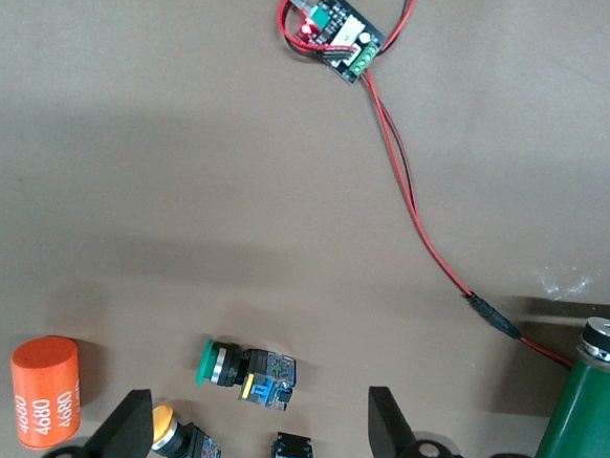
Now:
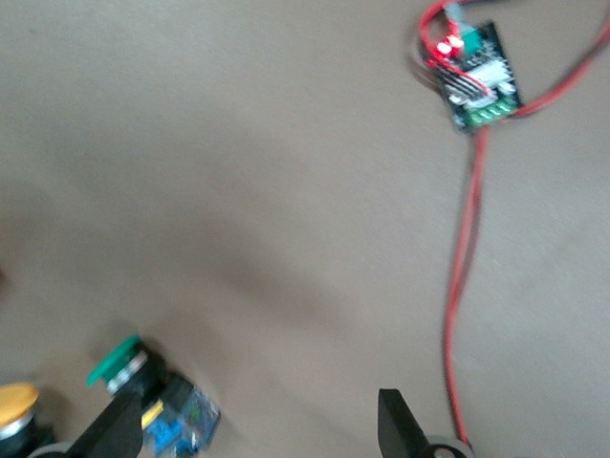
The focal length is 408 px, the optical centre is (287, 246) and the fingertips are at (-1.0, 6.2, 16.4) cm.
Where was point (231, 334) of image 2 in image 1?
[272, 306]
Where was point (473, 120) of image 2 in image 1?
[353, 70]
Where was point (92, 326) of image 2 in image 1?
[179, 348]
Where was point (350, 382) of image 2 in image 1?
[369, 294]
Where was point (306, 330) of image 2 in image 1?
[320, 276]
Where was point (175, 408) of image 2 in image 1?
[262, 371]
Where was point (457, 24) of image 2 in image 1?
[304, 8]
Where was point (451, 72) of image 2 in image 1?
[320, 50]
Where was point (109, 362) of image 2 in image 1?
[204, 364]
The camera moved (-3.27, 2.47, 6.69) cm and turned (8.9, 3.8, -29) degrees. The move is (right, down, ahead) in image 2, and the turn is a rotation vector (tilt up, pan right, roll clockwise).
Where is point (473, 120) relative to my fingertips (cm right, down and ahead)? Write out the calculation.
Same point in image 1: (353, 70)
Lens distortion: small
Corrected for the turn = (353, 70) rotated by (-8.9, -3.8, 29) degrees = (381, 184)
Shift in x = 381 - 473 = -92 px
Pixels from centre = 381 - 287 = 94 px
Depth = (focal length × move right - pixels from centre × move ahead) / shift = (408 × (-3.27) - 94 × 6.69) / (-92) = (-1334.16 - 628.86) / (-92) = -1963.02 / (-92) = 21.3 cm
Right of the camera ≈ 9.8 cm
Down from the camera ≈ -6.7 cm
Offset = (right, down, depth) - fingertips = (9.8, -6.7, 21.3) - (-1.0, 6.2, 16.4) = (10.8, -12.9, 4.9) cm
Would the fingertips close on that exact spot? no
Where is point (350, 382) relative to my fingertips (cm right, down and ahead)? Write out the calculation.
Same point in image 1: (369, 294)
Lens distortion: small
Corrected for the turn = (369, 294) rotated by (-8.9, -3.8, 29) degrees = (294, 385)
Shift in x = 294 - 350 = -56 px
Pixels from centre = 294 - 287 = 7 px
Depth = (focal length × move right - pixels from centre × move ahead) / shift = (408 × (-3.27) - 7 × 6.69) / (-56) = (-1334.16 - 46.83) / (-56) = -1380.99 / (-56) = 24.7 cm
Right of the camera = (x - centre x) × depth / focal length = (350 - 287) × 24.7 / 408 = 3.8 cm
Down from the camera = (y - centre y) × depth / focal length = (382 - 246) × 24.7 / 408 = 8.2 cm
Offset = (right, down, depth) - fingertips = (3.8, 8.2, 24.7) - (-1.0, 6.2, 16.4) = (4.8, 2.0, 8.3) cm
Would the fingertips close on that exact spot? no
